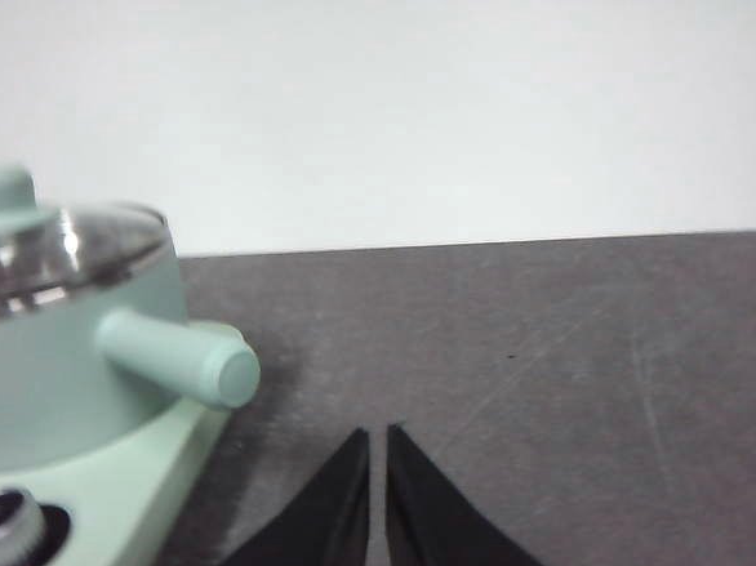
gap fingertips the lid at x=25, y=254: 241 millimetres.
measured fingertip distance to the pot at x=76, y=344: 211 millimetres.
